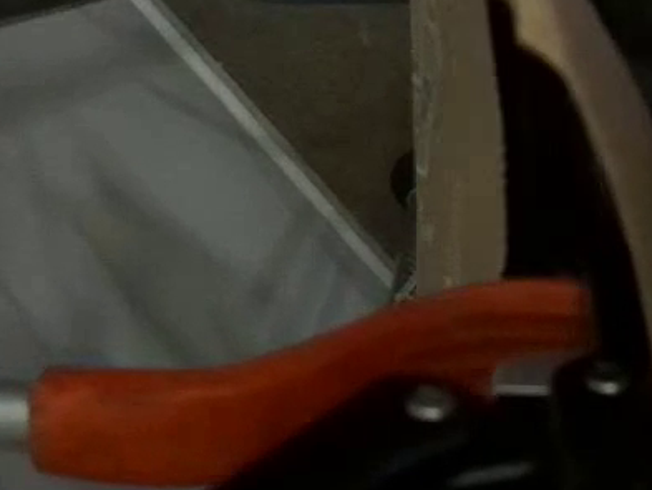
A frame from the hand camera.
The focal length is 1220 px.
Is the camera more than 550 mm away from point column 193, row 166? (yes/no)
yes
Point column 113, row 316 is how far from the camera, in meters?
0.907 m
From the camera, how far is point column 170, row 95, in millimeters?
1416 mm
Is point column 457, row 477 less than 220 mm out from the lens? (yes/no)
yes
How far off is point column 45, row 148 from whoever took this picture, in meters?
1.028 m
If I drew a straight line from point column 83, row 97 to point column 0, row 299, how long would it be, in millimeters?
422 mm
